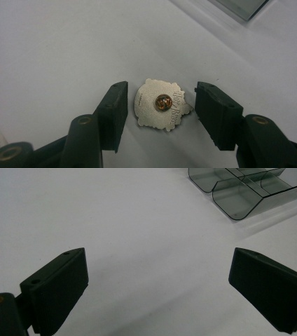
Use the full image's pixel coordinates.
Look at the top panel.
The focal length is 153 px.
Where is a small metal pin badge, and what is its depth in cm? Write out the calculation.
Location: (161, 104)
Endpoints: (134, 99), (191, 110)
Span in pixels = sqrt((191 - 134)**2 + (110 - 99)**2) = 58 px
Real span ~ 4.1 cm
Distance from the camera = focal length * real span / span in pixels = 153 * 4.1 / 58 = 10.8 cm
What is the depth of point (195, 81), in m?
0.116
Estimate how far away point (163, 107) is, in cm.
10.5
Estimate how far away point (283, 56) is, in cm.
12.1
